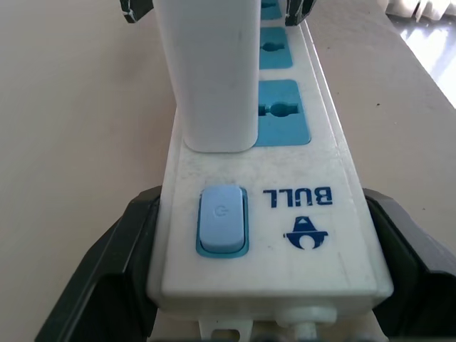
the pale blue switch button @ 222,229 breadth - 0.011 metres.
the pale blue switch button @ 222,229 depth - 0.070 metres.
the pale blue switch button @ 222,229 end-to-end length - 0.018 metres.
